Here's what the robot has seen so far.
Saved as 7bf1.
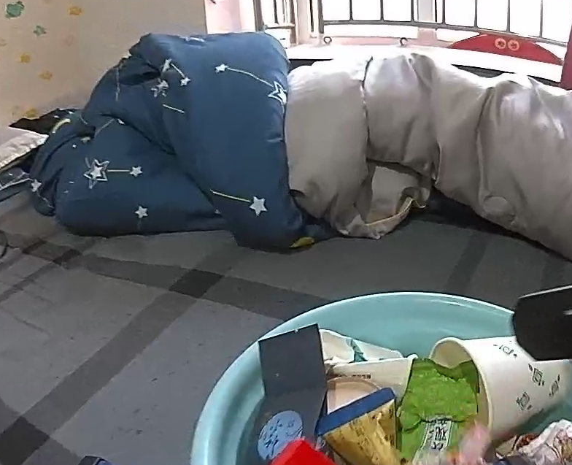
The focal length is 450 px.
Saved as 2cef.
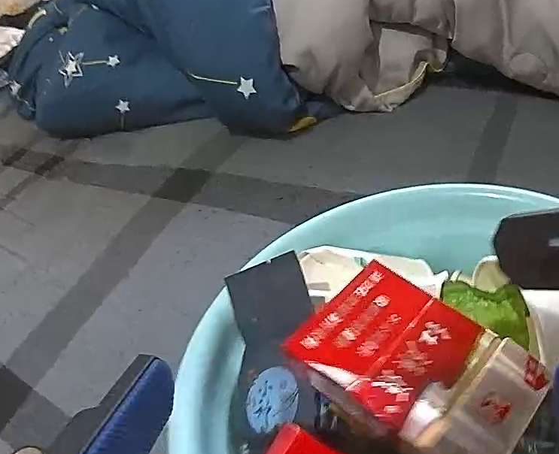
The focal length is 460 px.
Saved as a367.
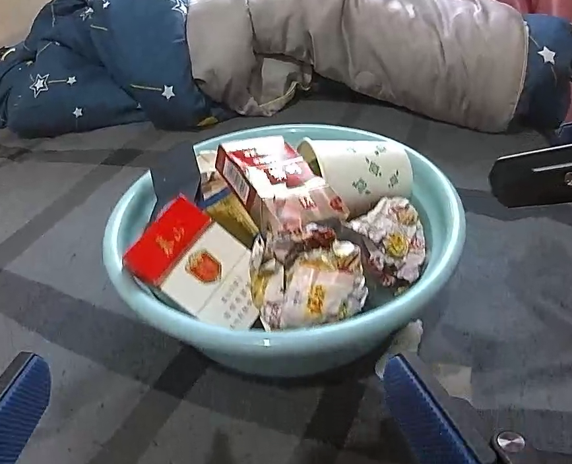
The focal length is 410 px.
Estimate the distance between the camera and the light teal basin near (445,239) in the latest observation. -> 10 inches
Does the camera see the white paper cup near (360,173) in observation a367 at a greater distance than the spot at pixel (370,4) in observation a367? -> Nope
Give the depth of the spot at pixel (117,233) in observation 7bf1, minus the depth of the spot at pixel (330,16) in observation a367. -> 5 inches
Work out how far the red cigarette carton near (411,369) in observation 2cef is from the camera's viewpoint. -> 6 inches
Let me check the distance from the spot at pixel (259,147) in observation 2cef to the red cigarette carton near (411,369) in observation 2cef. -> 16 inches
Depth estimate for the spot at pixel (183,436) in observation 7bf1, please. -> 13 inches
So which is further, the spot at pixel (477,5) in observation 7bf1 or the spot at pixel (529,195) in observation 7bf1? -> The spot at pixel (477,5) in observation 7bf1
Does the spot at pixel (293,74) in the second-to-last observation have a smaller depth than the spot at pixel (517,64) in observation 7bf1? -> Yep
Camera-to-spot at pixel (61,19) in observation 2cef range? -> 29 inches
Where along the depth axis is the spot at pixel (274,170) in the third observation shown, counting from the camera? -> 11 inches
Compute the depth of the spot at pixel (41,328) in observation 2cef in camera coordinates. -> 15 inches
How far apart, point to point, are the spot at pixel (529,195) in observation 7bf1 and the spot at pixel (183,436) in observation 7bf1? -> 19 inches
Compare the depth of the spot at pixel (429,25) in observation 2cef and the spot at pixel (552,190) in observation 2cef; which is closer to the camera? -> The spot at pixel (552,190) in observation 2cef
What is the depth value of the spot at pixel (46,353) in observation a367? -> 11 inches
